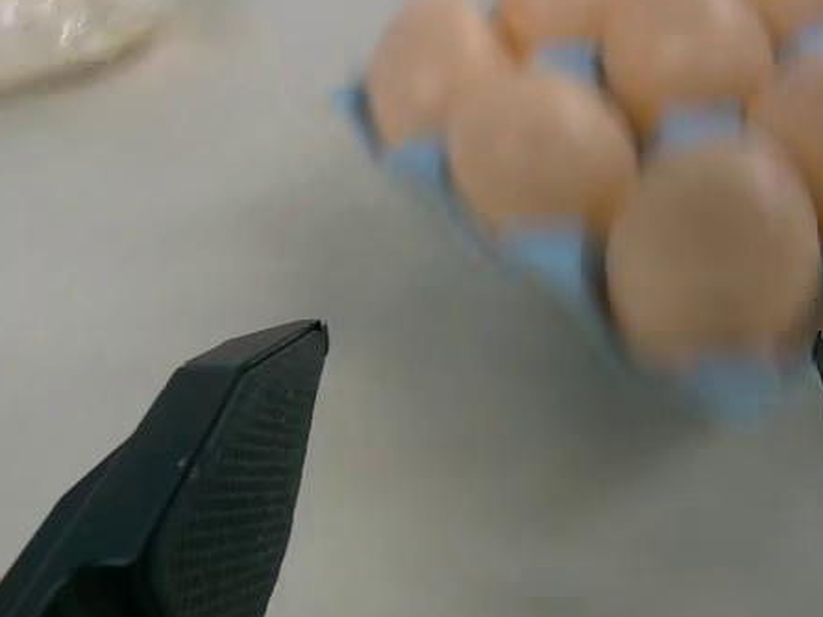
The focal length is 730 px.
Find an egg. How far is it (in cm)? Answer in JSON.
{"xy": [712, 259], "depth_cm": 12.2}
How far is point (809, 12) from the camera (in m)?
0.174
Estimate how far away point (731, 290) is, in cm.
12.3
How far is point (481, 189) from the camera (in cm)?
15.6
